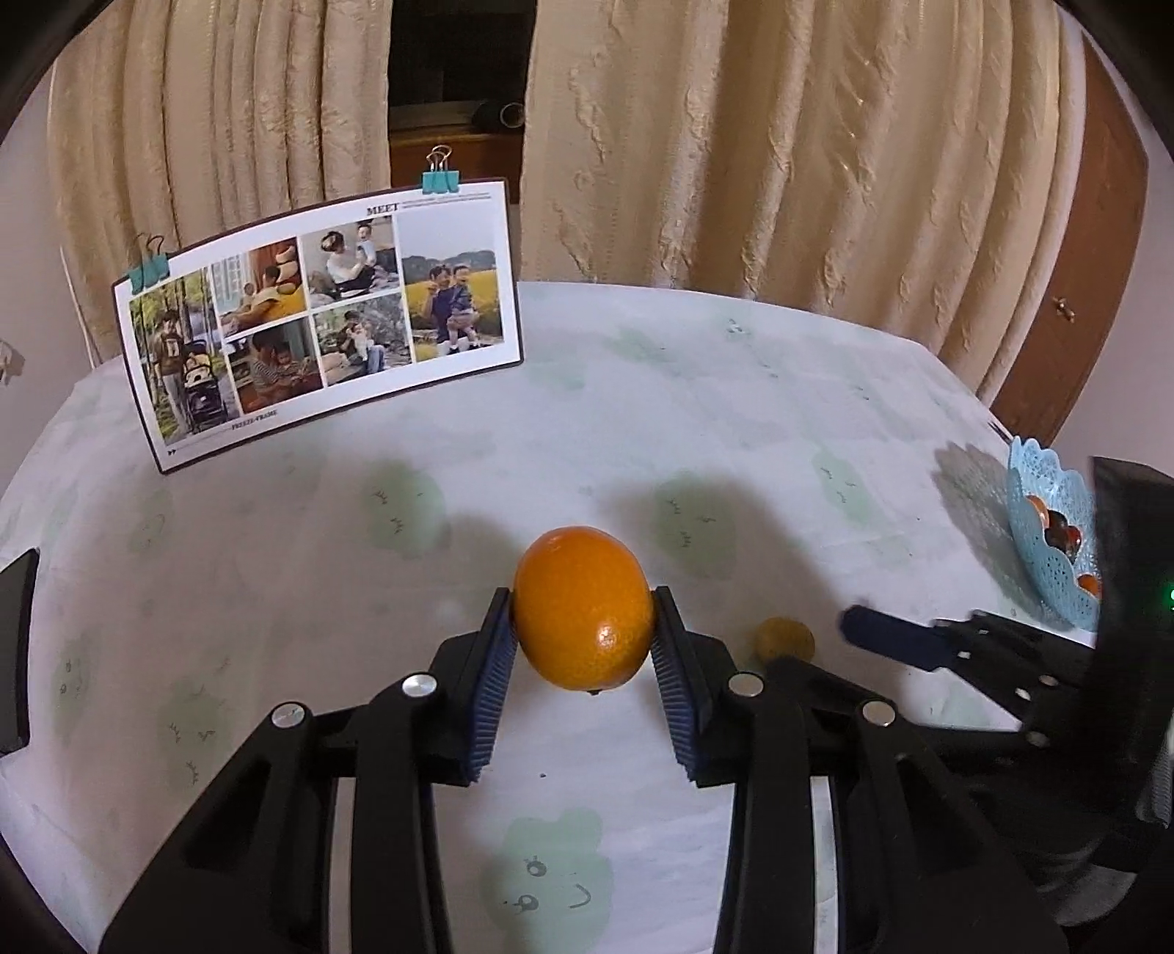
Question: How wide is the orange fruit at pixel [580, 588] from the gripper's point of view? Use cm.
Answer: Approx. 3.5 cm.

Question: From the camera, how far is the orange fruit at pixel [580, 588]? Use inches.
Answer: Approx. 4.2 in.

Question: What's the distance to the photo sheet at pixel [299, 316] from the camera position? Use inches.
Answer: Approx. 9.4 in.

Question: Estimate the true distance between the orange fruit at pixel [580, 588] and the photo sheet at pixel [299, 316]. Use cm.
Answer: Approx. 26.5 cm.

